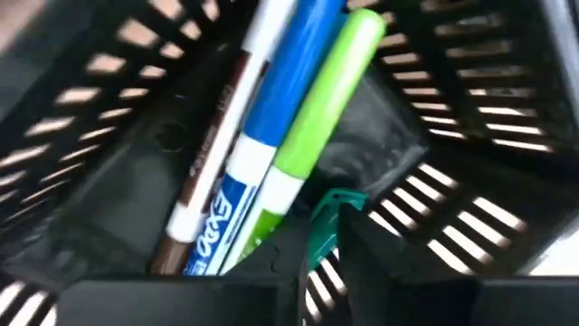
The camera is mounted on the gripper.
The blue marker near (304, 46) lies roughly 6 cm from the fingertips.
